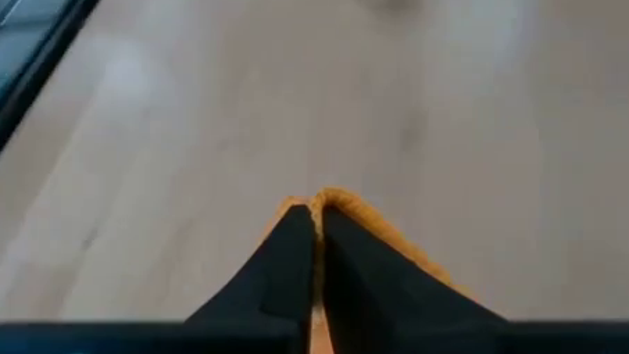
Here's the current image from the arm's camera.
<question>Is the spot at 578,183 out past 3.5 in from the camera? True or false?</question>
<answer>True</answer>
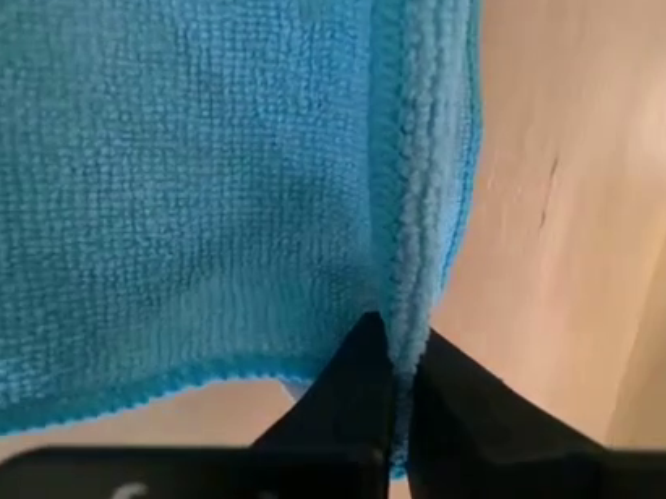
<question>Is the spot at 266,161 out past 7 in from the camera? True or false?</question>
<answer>False</answer>
